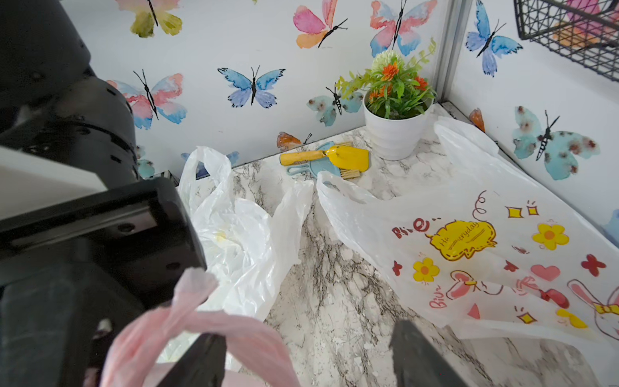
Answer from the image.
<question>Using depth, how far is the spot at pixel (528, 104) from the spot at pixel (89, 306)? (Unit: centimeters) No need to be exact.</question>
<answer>65cm.</answer>
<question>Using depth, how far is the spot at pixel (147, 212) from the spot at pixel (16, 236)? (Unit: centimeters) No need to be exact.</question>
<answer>4cm.</answer>
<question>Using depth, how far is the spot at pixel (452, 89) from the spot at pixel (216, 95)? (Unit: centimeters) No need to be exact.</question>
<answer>57cm.</answer>
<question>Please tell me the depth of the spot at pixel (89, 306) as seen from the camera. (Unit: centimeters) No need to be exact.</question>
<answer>8cm.</answer>
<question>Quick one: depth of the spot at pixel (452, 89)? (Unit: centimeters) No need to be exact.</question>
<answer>67cm.</answer>
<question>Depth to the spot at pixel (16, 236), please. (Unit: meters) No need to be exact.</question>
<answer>0.09m.</answer>
